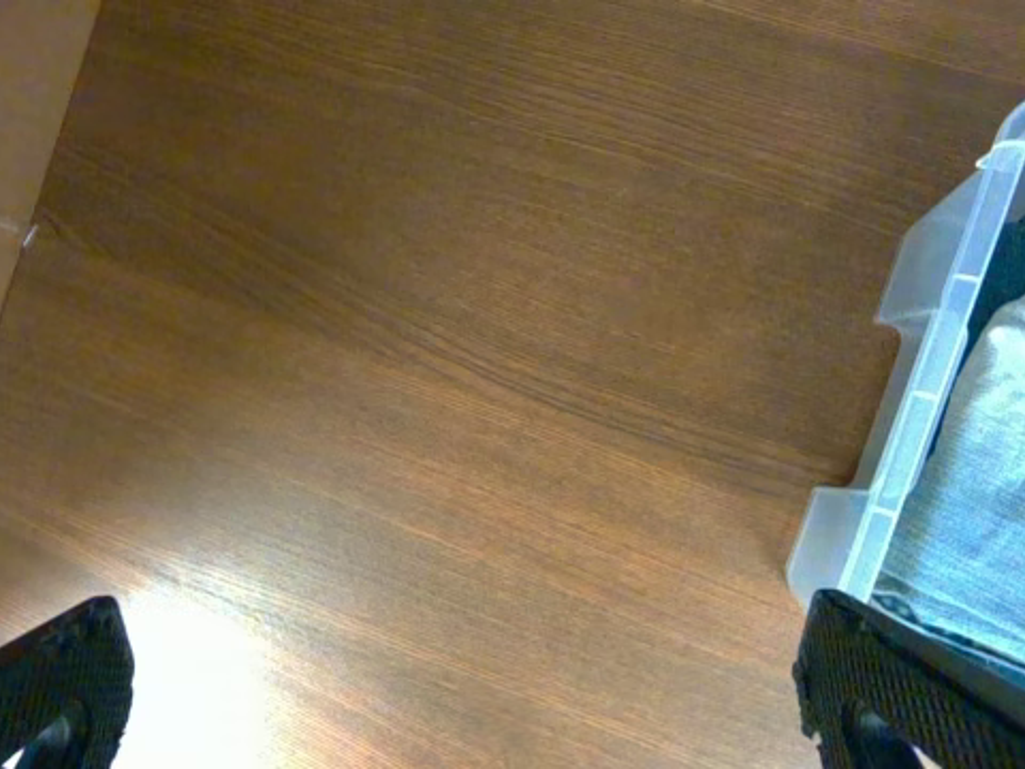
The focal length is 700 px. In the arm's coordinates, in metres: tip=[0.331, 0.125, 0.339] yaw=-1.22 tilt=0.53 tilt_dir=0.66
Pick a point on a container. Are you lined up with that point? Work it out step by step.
Container: pixel (917, 406)
Spot straight below the gripper: (571, 466)
Error right in the picture: about 0.154 m
Error up in the picture: about 0.036 m
Picture right, in the arm's axes = (cos(yaw), sin(yaw)) = (cos(-1.22), sin(-1.22)) = (0.344, -0.939)
Picture up, in the arm's axes = (-sin(yaw), cos(yaw)) = (0.939, 0.344)
Move = error right * picture right + error up * picture up = 0.154 * (0.344, -0.939) + 0.036 * (0.939, 0.344) = (0.087, -0.132) m
Goal = tip + move = (0.331, 0.125) + (0.087, -0.132) = (0.418, -0.007) m
Length of the move = sqrt(0.087^2 + (-0.132)^2) = 0.158 m
Lined up (within 0.02 m)? 0.158 >= 0.02, so no
